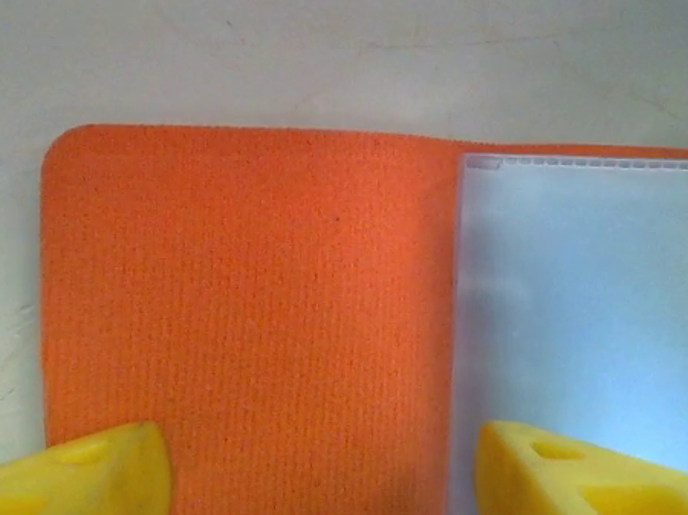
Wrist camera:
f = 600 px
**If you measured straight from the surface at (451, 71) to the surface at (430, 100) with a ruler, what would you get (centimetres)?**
0.8 centimetres.

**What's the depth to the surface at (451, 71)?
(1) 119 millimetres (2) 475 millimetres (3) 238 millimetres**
1

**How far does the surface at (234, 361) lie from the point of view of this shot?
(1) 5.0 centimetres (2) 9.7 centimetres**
2

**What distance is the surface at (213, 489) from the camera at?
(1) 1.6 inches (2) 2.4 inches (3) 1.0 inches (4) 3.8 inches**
4

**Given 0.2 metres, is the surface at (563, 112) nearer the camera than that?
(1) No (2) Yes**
2

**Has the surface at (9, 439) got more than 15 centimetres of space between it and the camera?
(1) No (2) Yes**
1

